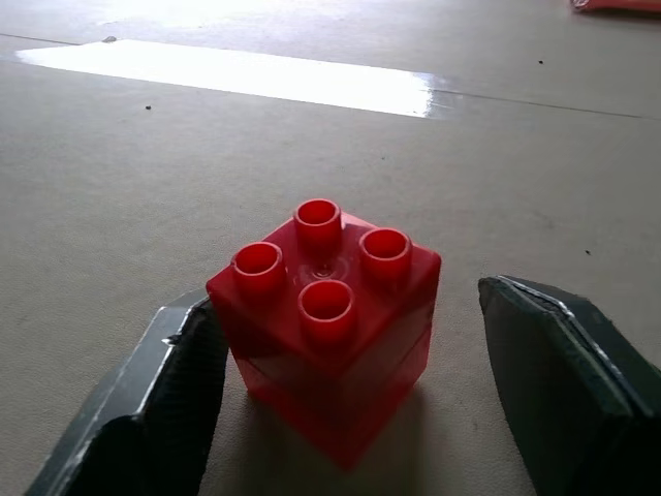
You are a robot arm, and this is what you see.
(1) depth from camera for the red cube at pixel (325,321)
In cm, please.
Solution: roughly 6.3 cm
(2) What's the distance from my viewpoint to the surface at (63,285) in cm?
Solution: roughly 11.8 cm
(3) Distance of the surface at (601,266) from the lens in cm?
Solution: roughly 12.1 cm
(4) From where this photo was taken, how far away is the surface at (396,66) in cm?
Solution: roughly 23.0 cm
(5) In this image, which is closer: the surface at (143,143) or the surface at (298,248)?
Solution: the surface at (298,248)
